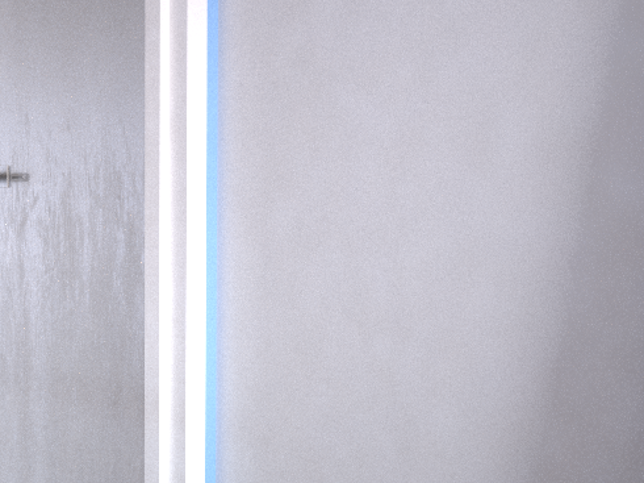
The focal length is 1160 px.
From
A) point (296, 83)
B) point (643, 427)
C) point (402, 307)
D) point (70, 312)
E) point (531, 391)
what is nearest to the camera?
point (643, 427)

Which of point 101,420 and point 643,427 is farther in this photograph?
point 101,420

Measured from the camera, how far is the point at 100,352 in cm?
289

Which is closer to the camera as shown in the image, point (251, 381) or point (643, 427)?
point (643, 427)

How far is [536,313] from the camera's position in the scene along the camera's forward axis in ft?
6.63

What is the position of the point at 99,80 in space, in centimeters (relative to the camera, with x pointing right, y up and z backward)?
(-55, 39, -288)

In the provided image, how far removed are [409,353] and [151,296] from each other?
2.43 ft

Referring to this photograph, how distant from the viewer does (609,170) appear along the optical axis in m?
1.91

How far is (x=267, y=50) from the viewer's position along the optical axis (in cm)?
258

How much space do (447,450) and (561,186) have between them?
55 centimetres

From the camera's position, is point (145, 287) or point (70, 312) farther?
point (70, 312)

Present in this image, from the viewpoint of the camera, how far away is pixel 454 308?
7.11ft

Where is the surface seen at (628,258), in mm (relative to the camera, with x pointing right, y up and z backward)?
(494, -28, -1882)

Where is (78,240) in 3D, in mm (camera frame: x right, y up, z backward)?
(-620, 3, -2954)

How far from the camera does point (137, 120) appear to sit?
2.77 m

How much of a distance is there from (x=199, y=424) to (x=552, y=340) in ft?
3.31

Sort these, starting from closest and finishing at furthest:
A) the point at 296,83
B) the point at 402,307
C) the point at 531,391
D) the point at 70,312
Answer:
the point at 531,391, the point at 402,307, the point at 296,83, the point at 70,312

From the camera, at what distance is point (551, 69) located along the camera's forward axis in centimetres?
200

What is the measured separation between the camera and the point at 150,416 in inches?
107

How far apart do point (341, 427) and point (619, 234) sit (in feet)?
2.57

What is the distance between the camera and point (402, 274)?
2267 millimetres

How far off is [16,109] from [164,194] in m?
0.69

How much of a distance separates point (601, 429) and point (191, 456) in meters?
1.09
